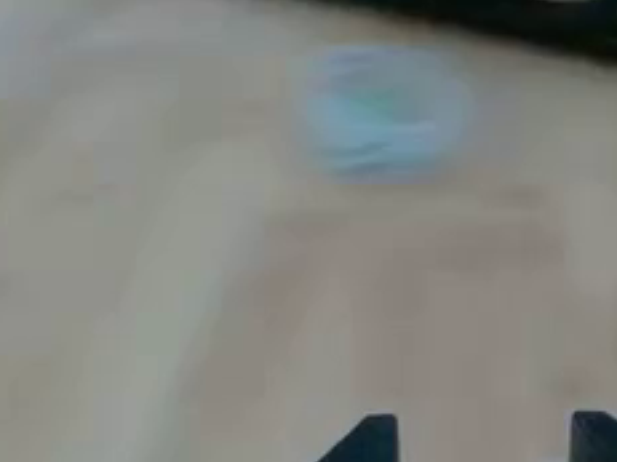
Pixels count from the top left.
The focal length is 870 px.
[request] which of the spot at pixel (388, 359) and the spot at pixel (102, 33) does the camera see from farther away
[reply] spot at pixel (102, 33)
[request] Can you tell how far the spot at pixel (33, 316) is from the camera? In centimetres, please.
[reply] 44.2
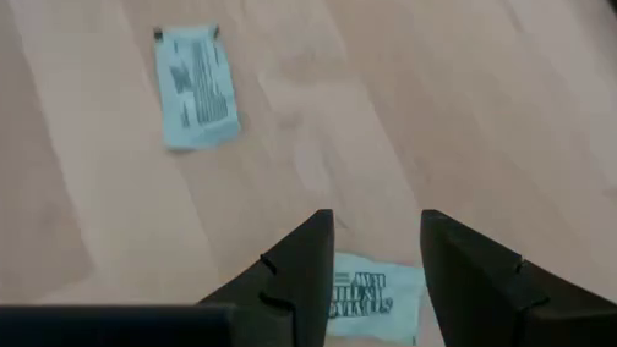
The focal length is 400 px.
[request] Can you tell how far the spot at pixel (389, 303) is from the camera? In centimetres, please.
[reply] 17.7
